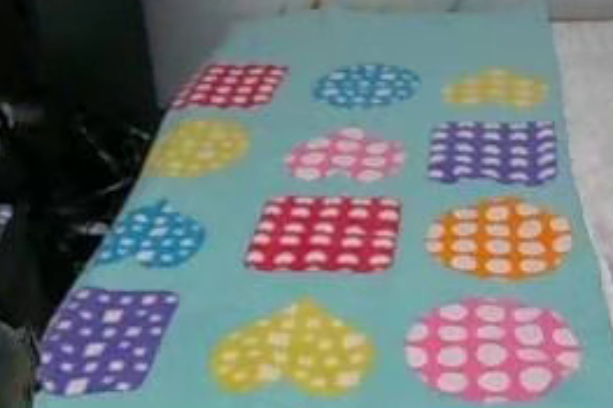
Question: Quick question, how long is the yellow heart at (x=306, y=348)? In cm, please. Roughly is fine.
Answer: 12 cm.

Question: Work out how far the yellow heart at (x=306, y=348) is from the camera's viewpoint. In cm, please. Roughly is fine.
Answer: 73 cm.

